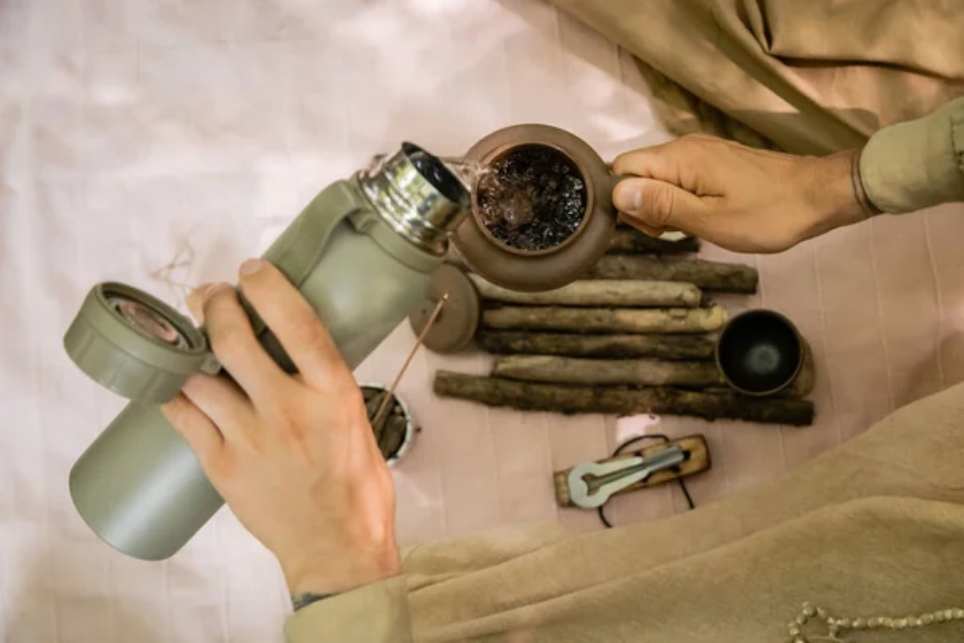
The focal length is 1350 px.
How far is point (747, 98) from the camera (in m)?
0.961
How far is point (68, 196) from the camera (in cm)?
100.8
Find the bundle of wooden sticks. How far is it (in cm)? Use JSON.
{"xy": [622, 339], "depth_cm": 97.7}
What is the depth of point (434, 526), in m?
0.974
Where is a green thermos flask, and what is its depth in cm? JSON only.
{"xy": [161, 346], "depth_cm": 62.4}
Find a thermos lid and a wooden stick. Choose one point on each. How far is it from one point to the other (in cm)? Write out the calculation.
Thermos lid: pixel (135, 343), depth: about 62.2 cm
Wooden stick: pixel (620, 401), depth: about 97.6 cm
Offset across the image: about 26.5 cm
Depth offset = 97.6 - 62.2 = 35.4 cm
Total distance = sqrt(offset across the image^2 + depth offset^2) = sqrt(26.5^2 + 35.4^2) = 44.2 cm
